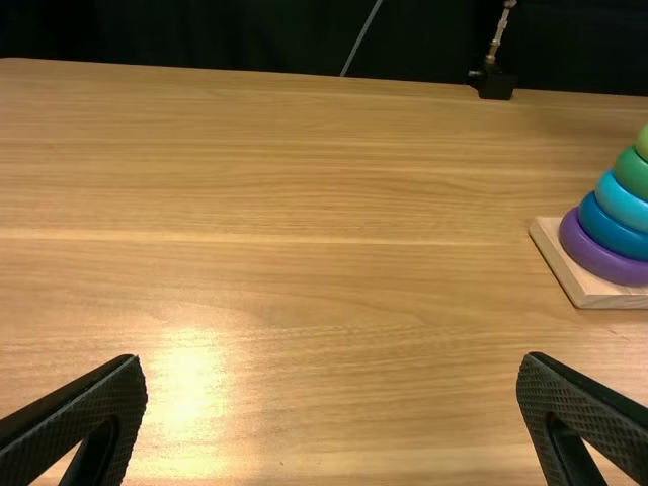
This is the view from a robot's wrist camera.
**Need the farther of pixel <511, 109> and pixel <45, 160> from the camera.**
Pixel <511, 109>

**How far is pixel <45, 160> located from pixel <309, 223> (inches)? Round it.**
Roughly 10 inches

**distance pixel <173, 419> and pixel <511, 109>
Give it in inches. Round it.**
Roughly 21 inches

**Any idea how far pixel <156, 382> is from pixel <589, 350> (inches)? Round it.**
Roughly 11 inches

